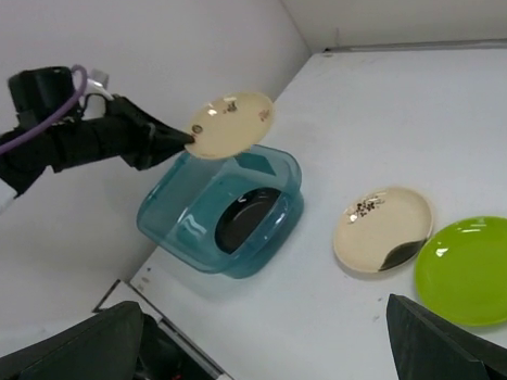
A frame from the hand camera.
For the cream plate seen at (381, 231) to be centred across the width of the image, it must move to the left.
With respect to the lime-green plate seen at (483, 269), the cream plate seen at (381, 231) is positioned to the left in the frame.
